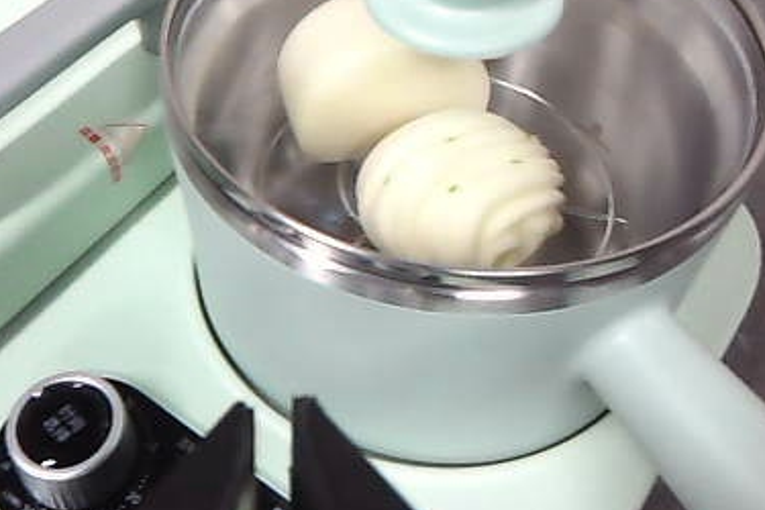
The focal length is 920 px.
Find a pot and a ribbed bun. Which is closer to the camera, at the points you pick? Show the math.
Pot: pixel (417, 339), depth ≈ 21.2 cm
Ribbed bun: pixel (462, 190), depth ≈ 24.3 cm
Comparison: 21.2 < 24.3
Answer: pot
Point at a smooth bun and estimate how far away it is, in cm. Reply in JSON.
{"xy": [353, 72], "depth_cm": 27.2}
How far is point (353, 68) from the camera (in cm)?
27.2
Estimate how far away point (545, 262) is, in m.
0.257
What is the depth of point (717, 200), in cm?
20.6
